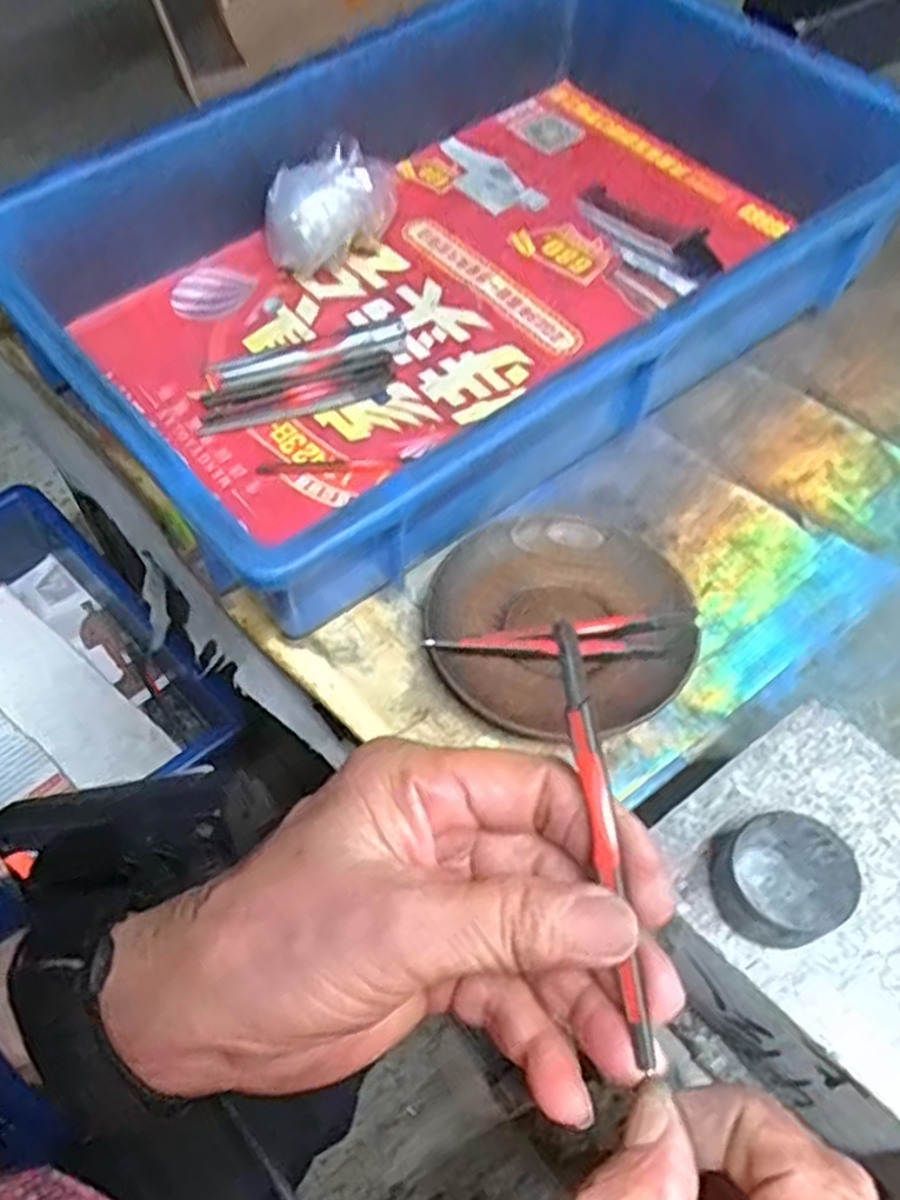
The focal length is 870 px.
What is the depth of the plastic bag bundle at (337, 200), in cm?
48.8
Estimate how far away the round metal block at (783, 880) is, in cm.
26.7
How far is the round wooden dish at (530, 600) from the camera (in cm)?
38.5
